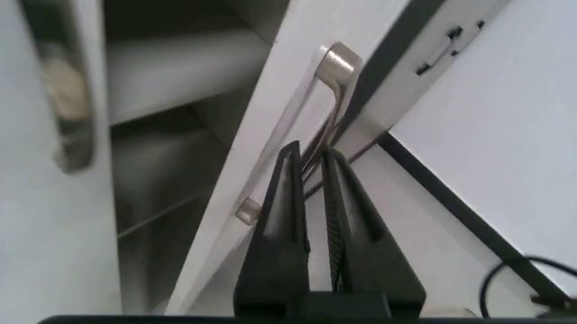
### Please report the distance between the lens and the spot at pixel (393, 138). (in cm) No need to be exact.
107 cm

